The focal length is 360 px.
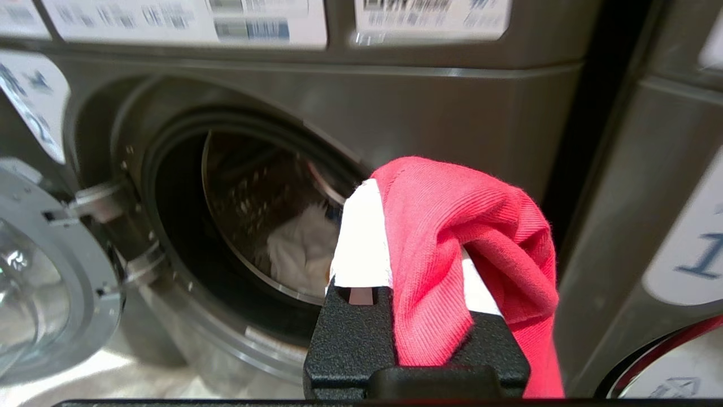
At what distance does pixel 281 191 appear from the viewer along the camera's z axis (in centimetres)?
79.1

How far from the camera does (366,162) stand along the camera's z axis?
311 mm

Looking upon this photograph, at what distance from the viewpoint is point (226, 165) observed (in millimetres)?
636

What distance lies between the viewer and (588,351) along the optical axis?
0.361 m

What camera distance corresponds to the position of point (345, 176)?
36.5cm

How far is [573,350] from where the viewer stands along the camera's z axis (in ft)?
1.217
